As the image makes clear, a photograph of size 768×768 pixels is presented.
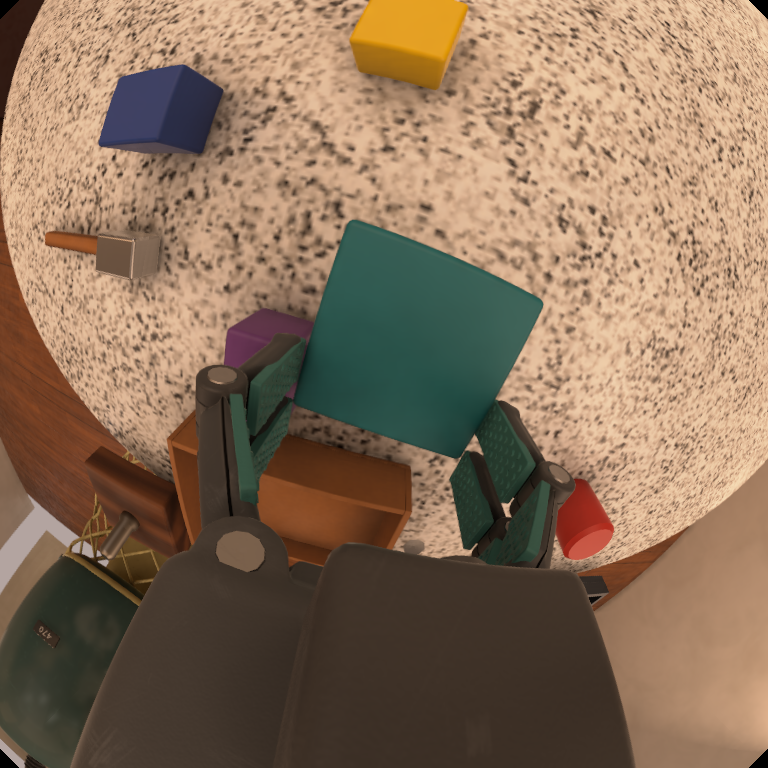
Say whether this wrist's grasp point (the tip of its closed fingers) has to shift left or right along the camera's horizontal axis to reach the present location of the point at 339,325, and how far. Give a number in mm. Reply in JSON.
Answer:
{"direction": "left", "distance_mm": 17}

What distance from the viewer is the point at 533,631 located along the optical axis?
0.84 inches

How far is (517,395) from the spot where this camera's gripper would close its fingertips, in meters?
0.124

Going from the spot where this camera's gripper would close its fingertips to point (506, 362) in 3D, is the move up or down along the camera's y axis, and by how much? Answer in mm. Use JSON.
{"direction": "up", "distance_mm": 29}

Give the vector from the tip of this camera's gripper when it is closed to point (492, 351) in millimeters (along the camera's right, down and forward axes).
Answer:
(44, -33, -11)

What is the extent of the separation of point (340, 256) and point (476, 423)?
0.091m

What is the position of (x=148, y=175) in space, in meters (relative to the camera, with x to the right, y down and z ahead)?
(-0.171, -0.151, 0.151)

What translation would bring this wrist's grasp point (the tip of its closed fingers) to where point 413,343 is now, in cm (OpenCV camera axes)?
(1.1, -3.5, -1.1)

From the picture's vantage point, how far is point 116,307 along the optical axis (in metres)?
0.197

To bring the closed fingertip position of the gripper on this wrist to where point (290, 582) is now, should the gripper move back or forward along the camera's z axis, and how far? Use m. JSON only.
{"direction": "back", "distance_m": 0.094}

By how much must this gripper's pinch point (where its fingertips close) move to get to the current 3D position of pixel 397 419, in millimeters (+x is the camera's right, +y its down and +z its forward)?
(6, -4, 4)

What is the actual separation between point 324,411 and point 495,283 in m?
0.089

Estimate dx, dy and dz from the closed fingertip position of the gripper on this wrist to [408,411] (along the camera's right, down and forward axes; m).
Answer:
(0.010, -0.008, 0.002)

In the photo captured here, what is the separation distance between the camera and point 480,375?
128mm

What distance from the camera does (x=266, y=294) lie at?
7.53 inches

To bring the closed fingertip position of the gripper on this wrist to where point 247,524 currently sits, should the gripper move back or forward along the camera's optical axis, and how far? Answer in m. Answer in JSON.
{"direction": "back", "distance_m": 0.087}

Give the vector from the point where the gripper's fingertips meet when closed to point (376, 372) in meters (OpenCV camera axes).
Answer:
(-0.003, -0.024, -0.005)

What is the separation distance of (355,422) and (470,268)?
81mm

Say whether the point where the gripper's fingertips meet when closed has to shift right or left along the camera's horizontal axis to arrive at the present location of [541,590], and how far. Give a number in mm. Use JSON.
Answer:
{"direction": "right", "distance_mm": 17}

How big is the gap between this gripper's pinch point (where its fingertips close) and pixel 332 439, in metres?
0.113
